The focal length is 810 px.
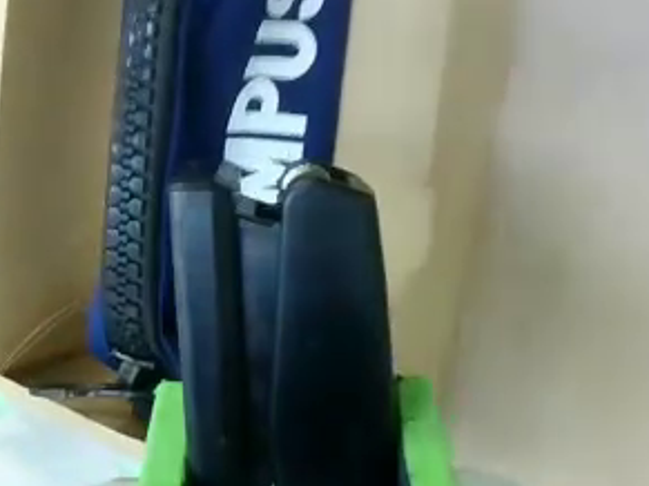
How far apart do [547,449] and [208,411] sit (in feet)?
0.778

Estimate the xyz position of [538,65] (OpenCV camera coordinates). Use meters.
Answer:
(0.085, -0.069, 0.302)

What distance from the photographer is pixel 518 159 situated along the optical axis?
311mm

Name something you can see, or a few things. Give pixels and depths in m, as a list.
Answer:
- black stapler (311, 279): 0.125 m

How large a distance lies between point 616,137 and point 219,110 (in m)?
0.153

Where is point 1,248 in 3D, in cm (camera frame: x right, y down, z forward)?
(-14.1, 0.3, 33.1)

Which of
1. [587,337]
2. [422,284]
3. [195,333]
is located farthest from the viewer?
[587,337]

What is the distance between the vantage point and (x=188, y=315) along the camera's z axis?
126 mm

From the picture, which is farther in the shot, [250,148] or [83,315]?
[83,315]

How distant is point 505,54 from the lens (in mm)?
298

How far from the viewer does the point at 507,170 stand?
314mm

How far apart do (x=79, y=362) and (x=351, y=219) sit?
259 millimetres

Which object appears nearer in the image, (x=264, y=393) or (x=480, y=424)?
(x=264, y=393)

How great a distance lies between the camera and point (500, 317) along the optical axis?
325 mm

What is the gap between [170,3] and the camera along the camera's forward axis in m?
0.263

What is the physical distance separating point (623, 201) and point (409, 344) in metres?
0.102

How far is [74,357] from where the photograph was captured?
0.358 meters

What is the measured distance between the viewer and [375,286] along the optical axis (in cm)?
12.6
